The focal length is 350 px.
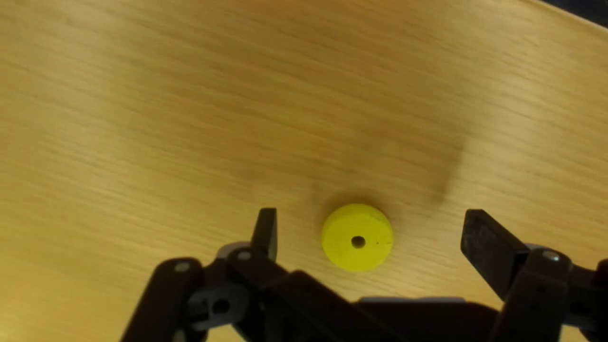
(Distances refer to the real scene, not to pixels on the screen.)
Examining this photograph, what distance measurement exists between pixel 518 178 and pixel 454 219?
0.036 meters

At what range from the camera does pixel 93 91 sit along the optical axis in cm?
17.0

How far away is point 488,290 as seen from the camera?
0.198 m

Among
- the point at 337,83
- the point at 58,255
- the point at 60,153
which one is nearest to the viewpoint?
the point at 337,83

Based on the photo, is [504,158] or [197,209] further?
[197,209]

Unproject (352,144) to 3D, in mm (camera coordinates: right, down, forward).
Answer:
(23, -14, 171)

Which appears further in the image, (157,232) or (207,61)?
(157,232)

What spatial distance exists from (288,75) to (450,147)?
8.4cm

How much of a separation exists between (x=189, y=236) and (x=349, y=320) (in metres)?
0.141

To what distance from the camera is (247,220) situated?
19.1cm

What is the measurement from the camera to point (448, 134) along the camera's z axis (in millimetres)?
165

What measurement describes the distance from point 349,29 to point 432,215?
0.334 ft

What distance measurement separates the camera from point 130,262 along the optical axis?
207 mm

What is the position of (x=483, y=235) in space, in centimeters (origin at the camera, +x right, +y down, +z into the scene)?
(7.2, 2.6, 14.1)

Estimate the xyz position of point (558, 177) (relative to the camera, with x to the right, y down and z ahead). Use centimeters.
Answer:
(12.3, 0.2, 17.0)

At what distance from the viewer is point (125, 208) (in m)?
0.193

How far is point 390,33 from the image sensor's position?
0.492ft

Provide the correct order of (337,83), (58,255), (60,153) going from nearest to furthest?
(337,83) → (60,153) → (58,255)

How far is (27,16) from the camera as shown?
0.520 feet

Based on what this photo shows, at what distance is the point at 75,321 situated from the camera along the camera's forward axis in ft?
0.752

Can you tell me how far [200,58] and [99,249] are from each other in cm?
13.0

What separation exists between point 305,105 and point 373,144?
38 mm

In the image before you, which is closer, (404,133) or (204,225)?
(404,133)
